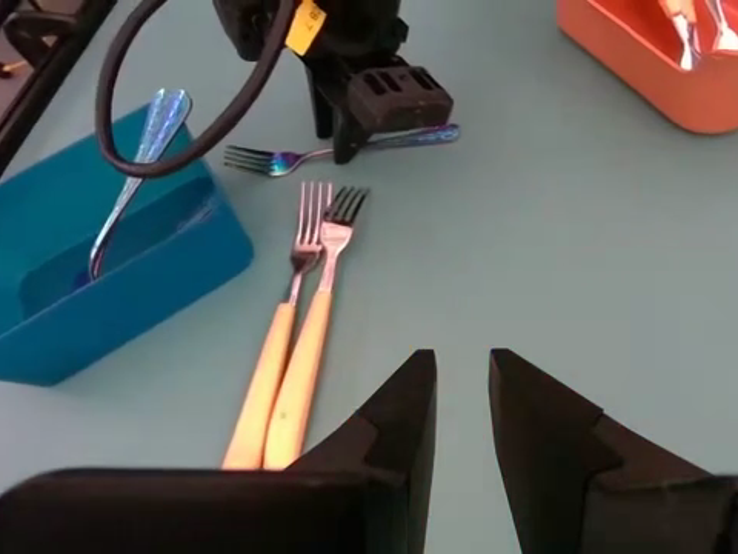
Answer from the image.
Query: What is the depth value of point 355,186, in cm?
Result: 36.9 centimetres
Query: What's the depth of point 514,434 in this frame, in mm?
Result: 83 millimetres
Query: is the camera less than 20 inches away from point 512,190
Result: Yes
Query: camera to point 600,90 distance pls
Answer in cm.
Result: 36.1 centimetres
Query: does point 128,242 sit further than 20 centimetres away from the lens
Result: Yes
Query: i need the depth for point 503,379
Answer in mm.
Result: 88 millimetres
